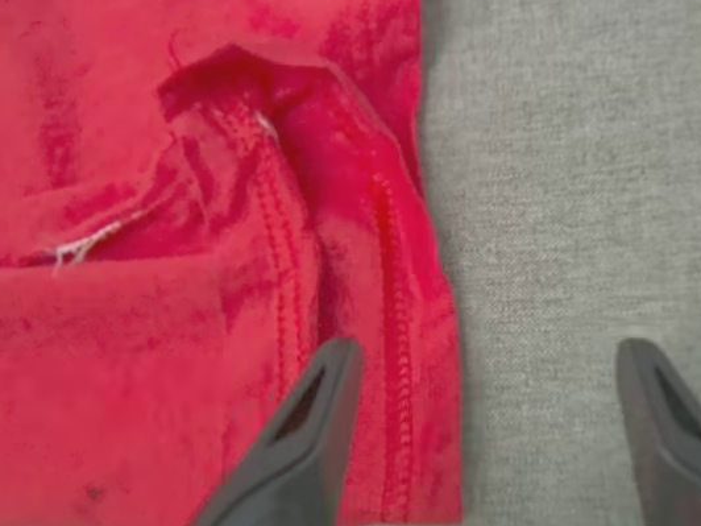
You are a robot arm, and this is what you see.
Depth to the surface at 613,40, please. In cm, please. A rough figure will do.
15 cm from the camera.
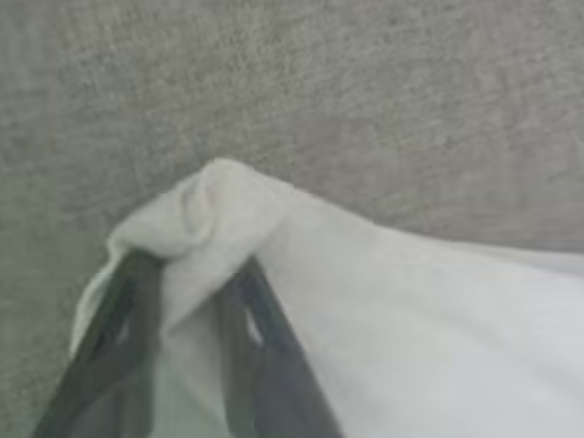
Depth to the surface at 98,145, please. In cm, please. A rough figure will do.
8 cm from the camera.
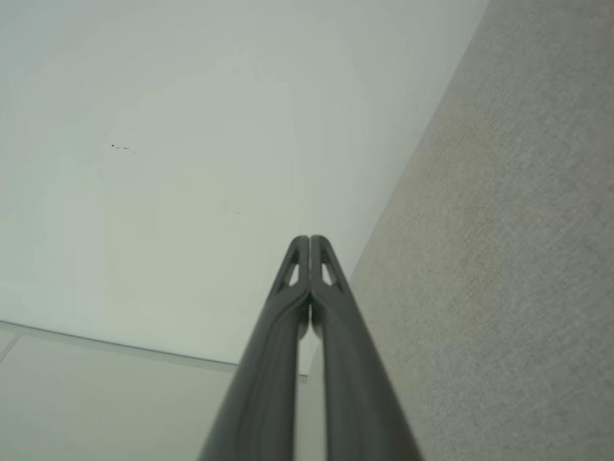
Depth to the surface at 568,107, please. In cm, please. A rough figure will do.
18 cm from the camera.
